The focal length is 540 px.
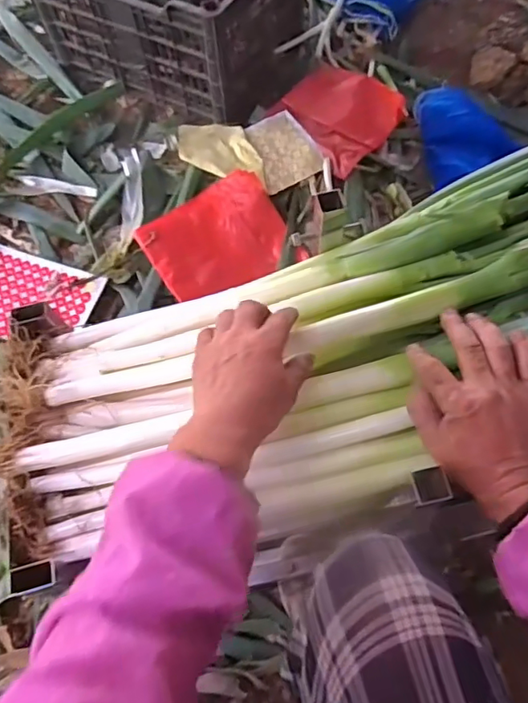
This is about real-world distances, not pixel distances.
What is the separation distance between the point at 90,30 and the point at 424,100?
67.8 cm

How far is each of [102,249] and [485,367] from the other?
29.55 inches

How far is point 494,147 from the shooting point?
38.98 inches

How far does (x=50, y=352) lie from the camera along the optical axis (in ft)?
1.92

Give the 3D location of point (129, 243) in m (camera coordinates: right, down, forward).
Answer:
(-0.245, -0.199, 0.981)

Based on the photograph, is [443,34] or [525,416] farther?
[443,34]

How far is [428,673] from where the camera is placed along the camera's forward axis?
1.092 ft

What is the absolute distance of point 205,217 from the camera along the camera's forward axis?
0.98 meters

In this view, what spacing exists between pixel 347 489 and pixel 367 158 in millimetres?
742

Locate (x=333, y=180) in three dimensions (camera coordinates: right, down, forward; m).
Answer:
(0.130, -0.324, 1.003)

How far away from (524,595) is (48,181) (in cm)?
103.9

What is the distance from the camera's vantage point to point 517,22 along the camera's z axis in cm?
114.2

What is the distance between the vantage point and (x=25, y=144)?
109.8 cm

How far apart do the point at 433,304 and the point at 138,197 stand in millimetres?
719

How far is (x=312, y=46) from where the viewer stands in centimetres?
116.4

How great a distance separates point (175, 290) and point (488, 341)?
1.973 feet

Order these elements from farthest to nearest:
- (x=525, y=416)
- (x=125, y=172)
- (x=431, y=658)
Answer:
1. (x=125, y=172)
2. (x=525, y=416)
3. (x=431, y=658)

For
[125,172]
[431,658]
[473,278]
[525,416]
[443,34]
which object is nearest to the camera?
[431,658]

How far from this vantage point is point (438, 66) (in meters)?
1.17

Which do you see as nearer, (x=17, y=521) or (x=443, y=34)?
(x=17, y=521)

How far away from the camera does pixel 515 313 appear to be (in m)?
0.48

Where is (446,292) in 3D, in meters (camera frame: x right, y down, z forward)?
(0.158, -0.052, 0.466)
